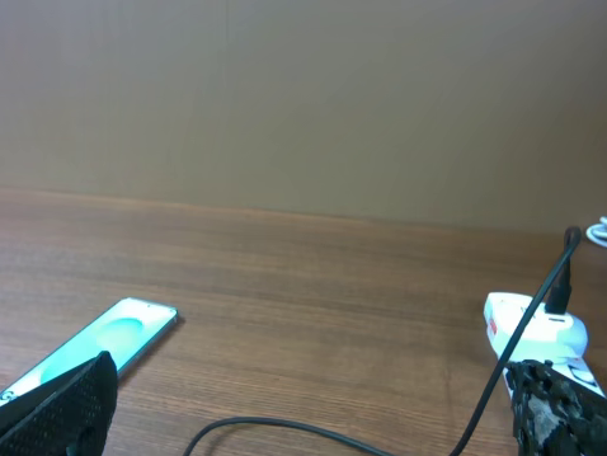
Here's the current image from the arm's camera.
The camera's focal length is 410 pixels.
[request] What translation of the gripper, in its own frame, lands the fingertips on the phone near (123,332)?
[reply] 0.176 metres left, 0.169 metres down, 0.226 metres forward
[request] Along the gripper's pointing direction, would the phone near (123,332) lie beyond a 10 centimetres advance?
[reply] yes
